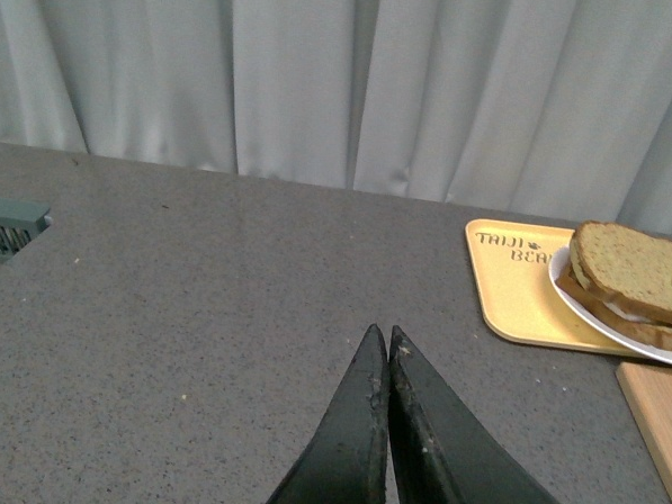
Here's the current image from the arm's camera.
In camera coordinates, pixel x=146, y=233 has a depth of 571 mm.
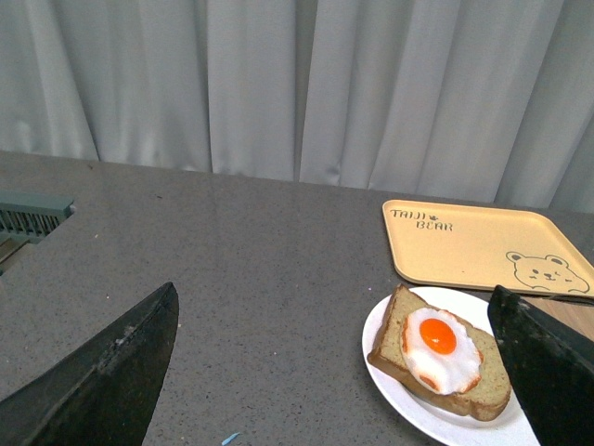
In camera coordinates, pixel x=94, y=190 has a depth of 700 mm.
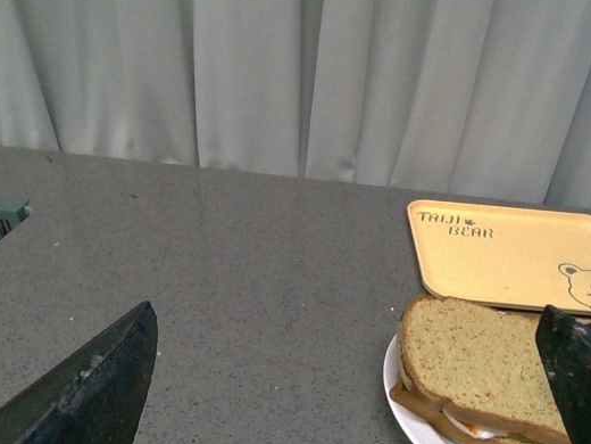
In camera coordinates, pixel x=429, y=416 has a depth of 351 mm.
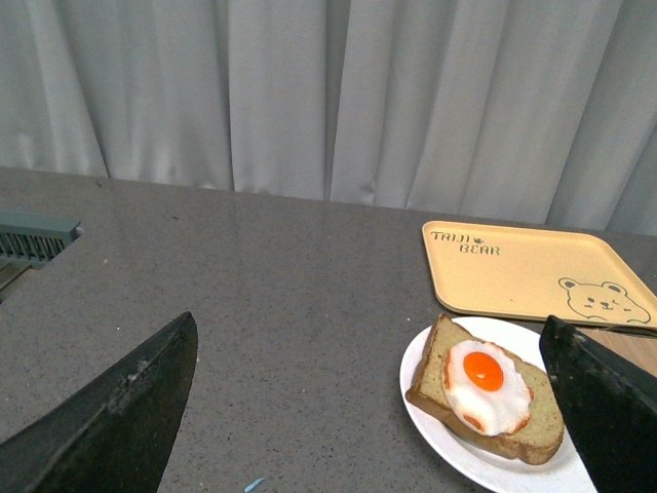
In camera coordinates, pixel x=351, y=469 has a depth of 344 mm.
